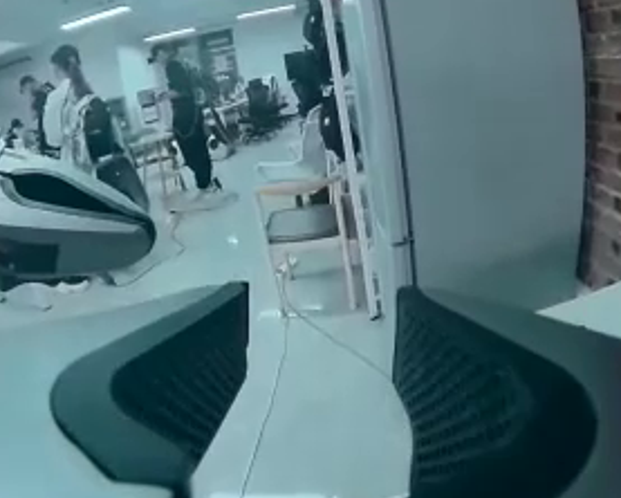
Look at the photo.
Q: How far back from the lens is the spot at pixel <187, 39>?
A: 3.03 metres.
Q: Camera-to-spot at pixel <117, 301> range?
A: 1.98 metres.
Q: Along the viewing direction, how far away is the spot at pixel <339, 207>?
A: 1.41 metres.
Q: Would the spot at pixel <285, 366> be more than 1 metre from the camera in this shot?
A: Yep.
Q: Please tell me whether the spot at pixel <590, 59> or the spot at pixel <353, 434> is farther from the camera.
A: The spot at pixel <353, 434>.
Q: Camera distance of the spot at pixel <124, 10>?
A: 2.83 metres.
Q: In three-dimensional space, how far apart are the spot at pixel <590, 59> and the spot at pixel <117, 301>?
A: 2.45 metres.
